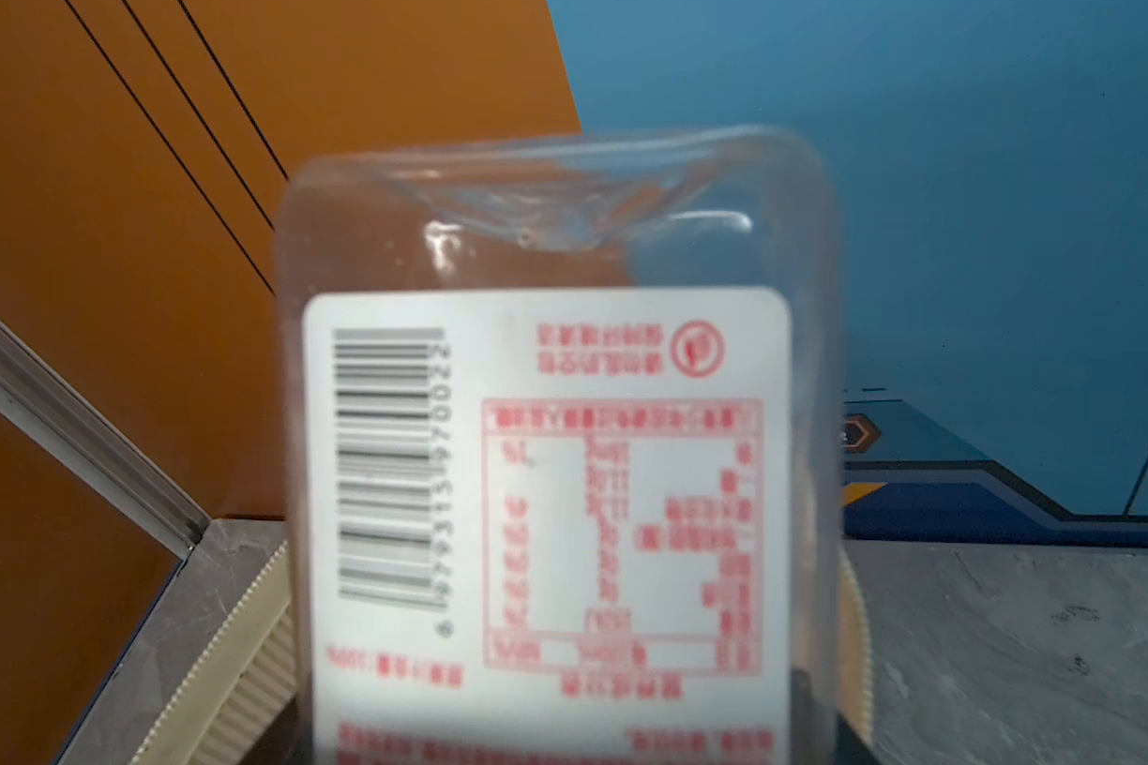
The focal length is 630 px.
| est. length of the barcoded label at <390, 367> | 2.7 centimeters. |
